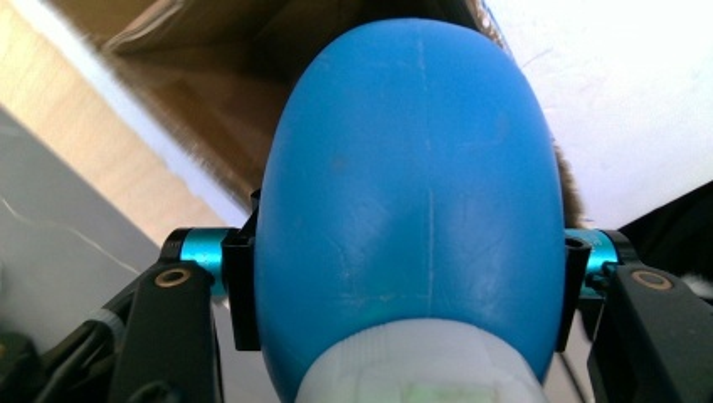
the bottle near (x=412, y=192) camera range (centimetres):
6.8
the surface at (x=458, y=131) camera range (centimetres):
7.1
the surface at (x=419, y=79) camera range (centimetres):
7.3
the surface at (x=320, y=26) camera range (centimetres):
24.9
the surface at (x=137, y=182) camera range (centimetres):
32.6
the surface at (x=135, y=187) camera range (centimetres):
32.8
